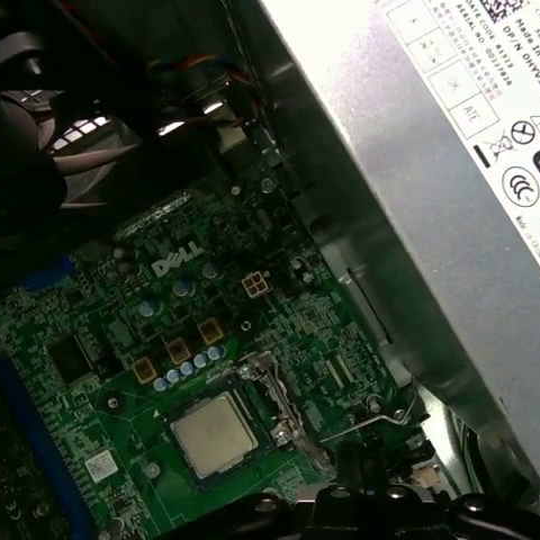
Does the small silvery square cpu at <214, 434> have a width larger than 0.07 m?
nope

